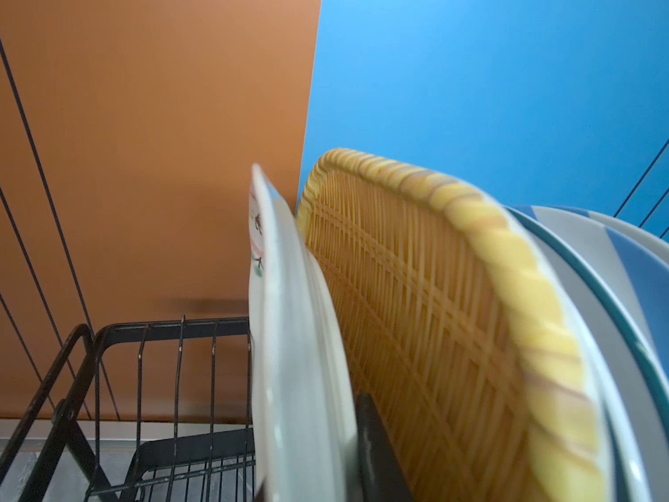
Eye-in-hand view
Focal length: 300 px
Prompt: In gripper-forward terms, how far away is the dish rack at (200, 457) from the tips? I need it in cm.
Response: 13.8 cm.

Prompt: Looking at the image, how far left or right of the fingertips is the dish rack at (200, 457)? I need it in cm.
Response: 15.4 cm left.

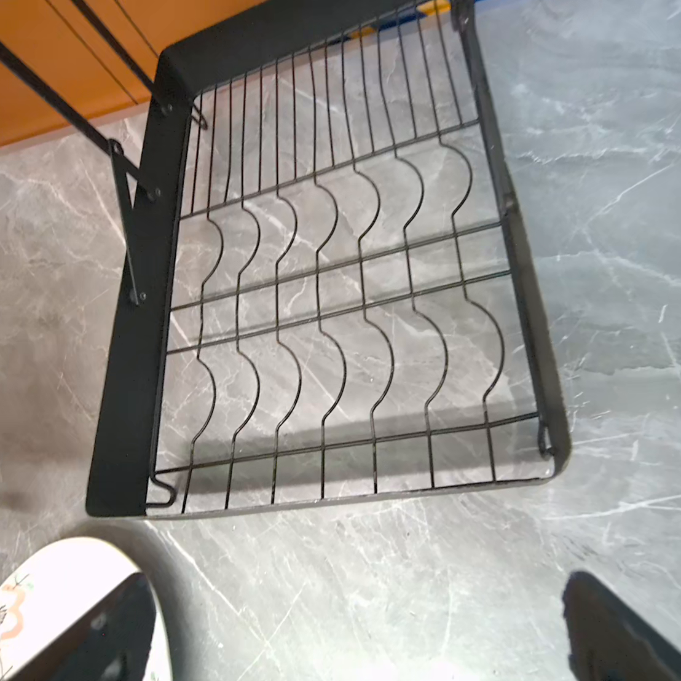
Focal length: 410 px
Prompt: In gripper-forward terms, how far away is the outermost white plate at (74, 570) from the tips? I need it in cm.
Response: 16.3 cm.

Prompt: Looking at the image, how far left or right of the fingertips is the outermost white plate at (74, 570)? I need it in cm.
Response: 23.1 cm left.

